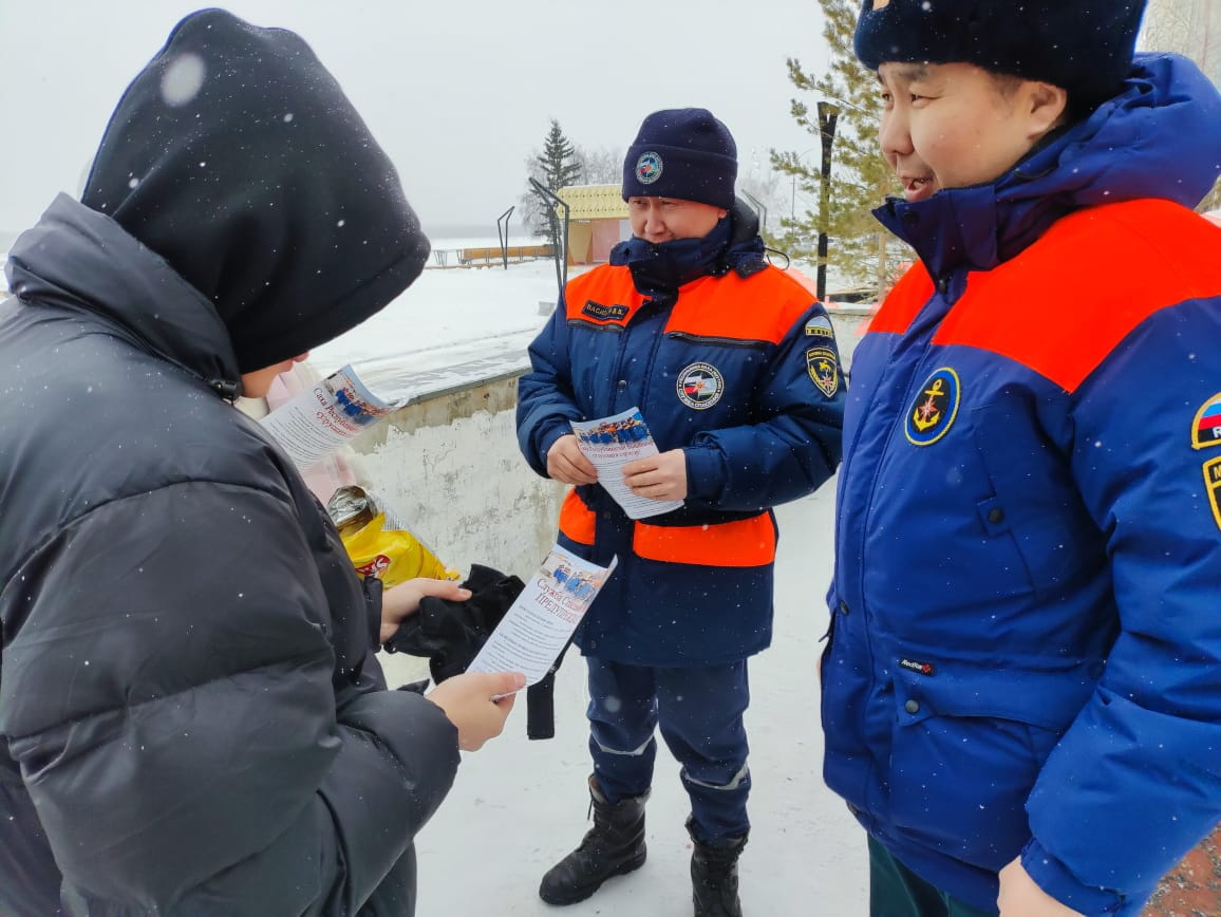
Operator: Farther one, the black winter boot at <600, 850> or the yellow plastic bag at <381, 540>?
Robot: The black winter boot.
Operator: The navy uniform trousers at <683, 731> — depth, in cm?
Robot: 193.3 centimeters.
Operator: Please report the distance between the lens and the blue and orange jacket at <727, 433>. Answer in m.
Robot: 1.793 meters.
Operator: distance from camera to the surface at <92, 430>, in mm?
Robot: 884 millimeters.
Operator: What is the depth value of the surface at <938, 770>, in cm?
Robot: 121.0 centimeters.
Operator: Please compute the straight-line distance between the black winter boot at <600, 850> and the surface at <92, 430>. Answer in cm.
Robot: 151.8 centimeters.
